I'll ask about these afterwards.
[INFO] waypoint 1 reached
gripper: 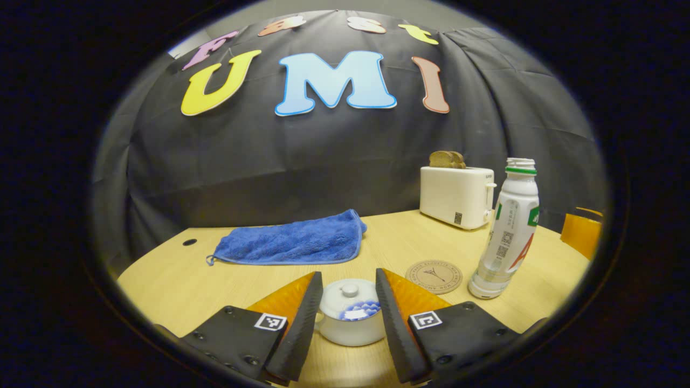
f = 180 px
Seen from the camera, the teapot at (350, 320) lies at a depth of 3.9 in.
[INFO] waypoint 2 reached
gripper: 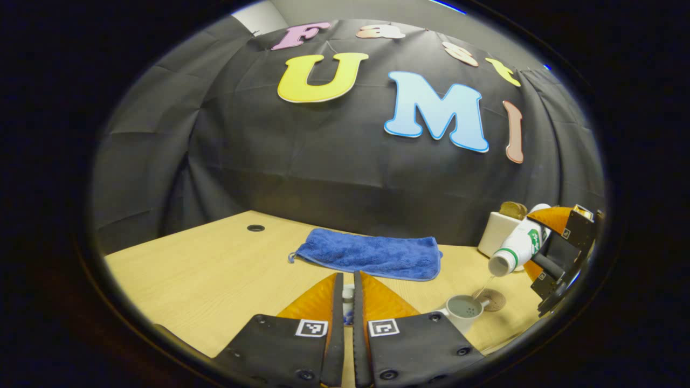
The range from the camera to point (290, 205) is 27.0 in.
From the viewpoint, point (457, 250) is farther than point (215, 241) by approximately 7.4 in.
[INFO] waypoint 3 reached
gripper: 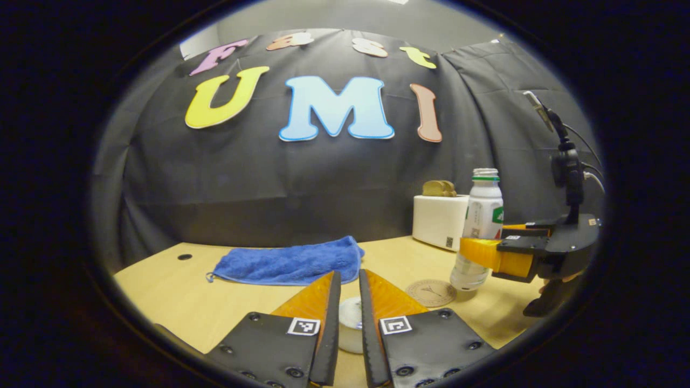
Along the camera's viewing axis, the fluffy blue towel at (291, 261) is 15.7 in out.
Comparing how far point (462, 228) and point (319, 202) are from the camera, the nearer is point (462, 228).
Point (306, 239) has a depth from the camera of 23.8 in.
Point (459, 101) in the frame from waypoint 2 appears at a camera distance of 19.8 in.
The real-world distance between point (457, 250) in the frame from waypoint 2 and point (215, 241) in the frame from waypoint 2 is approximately 32.5 in.
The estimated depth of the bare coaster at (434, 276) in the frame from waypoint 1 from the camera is 9.4 in.
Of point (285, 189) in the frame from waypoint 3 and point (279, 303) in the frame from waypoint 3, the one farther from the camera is point (285, 189) in the frame from waypoint 3.
